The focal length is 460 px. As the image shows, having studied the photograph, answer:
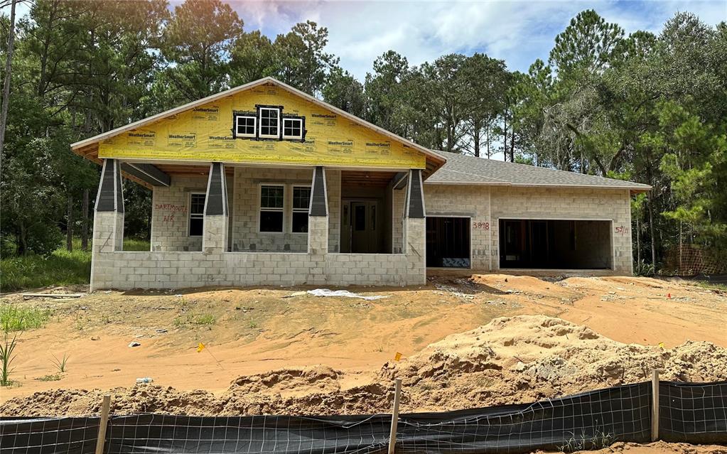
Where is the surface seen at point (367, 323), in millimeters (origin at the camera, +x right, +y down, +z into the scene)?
(91, 2052, 9727)

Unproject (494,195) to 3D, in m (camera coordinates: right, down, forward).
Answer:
(5.15, -1.26, 18.03)

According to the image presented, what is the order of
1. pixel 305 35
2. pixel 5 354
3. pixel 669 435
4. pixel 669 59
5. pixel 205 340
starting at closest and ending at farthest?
pixel 669 435
pixel 5 354
pixel 205 340
pixel 669 59
pixel 305 35

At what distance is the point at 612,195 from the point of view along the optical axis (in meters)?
18.3

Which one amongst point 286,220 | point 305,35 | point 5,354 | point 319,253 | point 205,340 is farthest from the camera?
point 305,35

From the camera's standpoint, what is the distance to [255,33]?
35.1 metres

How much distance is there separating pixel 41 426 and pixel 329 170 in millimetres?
13225

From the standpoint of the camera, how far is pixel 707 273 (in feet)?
65.3

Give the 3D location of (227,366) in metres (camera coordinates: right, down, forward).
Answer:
(-2.07, 2.13, 6.98)

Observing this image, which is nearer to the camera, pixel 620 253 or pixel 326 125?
pixel 326 125

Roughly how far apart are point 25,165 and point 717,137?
1135 inches

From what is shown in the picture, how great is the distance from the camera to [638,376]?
5457 mm

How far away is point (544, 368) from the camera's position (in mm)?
5703

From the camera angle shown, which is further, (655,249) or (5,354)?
(655,249)

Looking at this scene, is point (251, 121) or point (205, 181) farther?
point (205, 181)

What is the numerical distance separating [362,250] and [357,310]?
9.51m

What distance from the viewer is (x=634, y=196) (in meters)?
23.3

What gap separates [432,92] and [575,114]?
511 inches

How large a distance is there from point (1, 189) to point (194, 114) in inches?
371

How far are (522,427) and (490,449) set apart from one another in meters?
0.39

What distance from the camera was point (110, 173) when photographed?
43.1 feet

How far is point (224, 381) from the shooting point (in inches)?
242

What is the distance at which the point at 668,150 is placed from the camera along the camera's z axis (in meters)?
23.3
